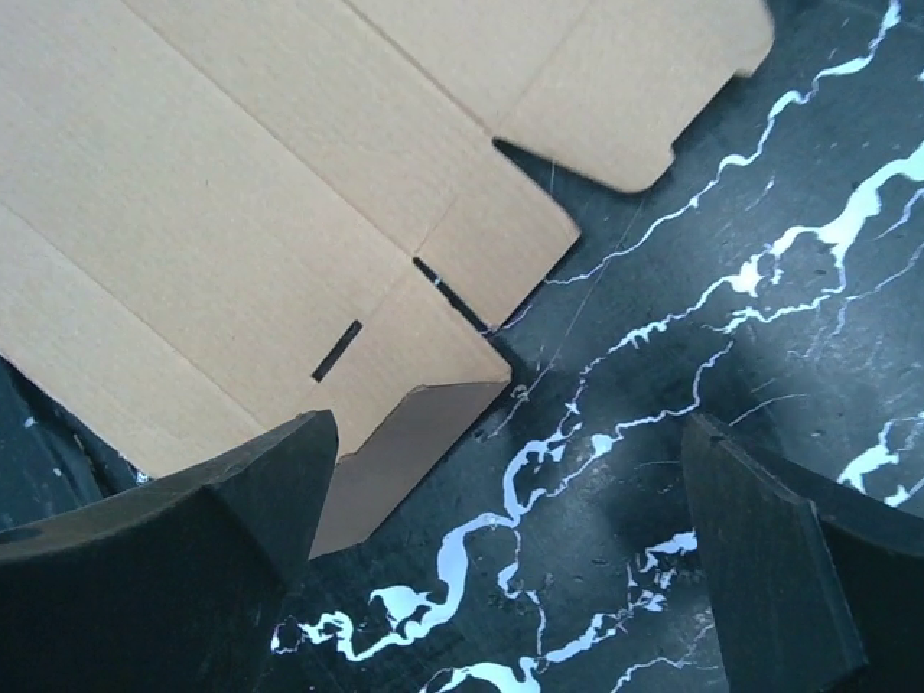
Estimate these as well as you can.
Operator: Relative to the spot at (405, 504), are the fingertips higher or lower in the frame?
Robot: higher
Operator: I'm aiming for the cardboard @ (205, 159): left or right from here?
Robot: left
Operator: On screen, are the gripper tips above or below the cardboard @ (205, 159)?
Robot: below
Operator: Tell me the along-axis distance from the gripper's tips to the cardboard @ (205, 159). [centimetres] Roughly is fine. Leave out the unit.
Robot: 11
